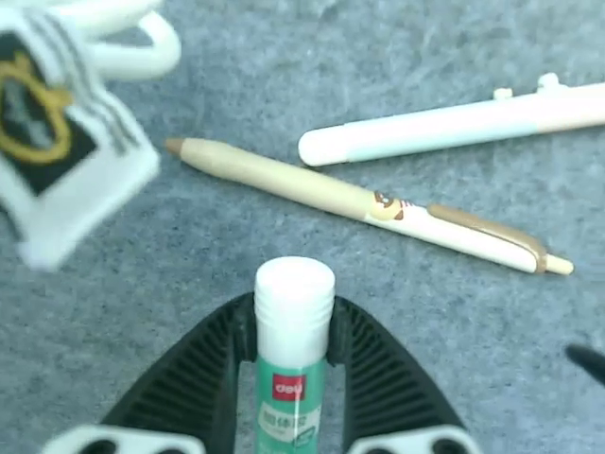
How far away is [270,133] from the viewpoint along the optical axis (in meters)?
0.14

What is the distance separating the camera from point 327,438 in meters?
0.19

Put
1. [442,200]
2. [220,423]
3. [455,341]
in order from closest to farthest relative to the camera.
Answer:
[220,423] → [442,200] → [455,341]

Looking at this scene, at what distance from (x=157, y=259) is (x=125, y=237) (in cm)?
1.3

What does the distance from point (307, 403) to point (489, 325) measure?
0.276 feet

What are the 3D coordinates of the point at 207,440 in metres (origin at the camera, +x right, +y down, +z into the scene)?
(-0.019, 0.038, 0.077)

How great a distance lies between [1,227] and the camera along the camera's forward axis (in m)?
0.15

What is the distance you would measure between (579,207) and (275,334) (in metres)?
0.11

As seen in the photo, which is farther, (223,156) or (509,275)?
(509,275)

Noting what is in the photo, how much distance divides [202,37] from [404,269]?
103 millimetres

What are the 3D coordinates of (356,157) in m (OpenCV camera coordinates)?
(0.014, -0.022, 0.134)

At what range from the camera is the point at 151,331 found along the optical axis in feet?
0.56

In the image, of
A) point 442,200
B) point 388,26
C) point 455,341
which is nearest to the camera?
point 388,26

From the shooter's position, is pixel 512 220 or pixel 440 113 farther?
pixel 512 220

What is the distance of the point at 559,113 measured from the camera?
12.5cm

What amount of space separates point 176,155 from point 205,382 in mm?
78

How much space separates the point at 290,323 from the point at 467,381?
0.340ft

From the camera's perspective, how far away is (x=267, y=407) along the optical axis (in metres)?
0.12

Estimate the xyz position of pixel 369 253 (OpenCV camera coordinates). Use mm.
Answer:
(20, 9, 155)

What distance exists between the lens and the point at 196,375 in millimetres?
93

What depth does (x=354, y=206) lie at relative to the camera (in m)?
0.14

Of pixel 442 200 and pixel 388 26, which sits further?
pixel 442 200

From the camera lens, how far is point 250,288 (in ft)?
0.53
